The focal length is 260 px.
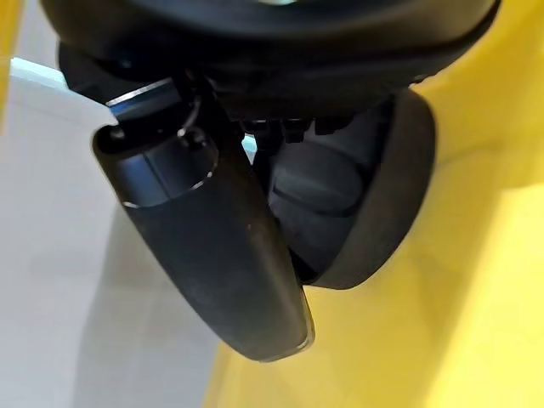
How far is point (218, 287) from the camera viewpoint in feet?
0.22

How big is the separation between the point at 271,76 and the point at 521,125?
0.14 m

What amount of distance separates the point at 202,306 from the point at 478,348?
13.3 centimetres

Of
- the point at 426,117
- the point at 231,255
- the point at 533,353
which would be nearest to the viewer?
the point at 231,255

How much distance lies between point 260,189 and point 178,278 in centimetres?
3.2

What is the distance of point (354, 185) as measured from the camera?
0.525 ft

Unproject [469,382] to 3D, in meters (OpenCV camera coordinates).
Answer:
(0.094, 0.081, 0.121)

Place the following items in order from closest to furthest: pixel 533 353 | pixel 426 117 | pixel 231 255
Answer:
1. pixel 231 255
2. pixel 533 353
3. pixel 426 117

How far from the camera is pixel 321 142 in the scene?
164mm

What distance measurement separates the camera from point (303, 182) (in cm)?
16.7

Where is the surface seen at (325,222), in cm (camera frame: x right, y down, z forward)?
(3.6, 0.7, 17.0)

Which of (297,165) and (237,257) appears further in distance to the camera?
(297,165)

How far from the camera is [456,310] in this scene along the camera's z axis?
134mm

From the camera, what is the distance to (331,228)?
17.1 cm

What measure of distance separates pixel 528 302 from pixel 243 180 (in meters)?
0.13

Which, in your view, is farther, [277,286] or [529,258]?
[529,258]

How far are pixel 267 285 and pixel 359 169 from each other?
112mm

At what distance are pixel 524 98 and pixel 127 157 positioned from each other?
0.17 metres

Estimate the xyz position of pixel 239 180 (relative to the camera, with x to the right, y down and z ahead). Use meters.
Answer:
(-0.008, -0.007, 0.060)

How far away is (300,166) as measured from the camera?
16.8 centimetres

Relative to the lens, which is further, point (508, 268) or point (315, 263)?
point (315, 263)

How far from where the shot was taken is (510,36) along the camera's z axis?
0.448 ft

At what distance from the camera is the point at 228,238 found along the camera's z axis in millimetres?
62
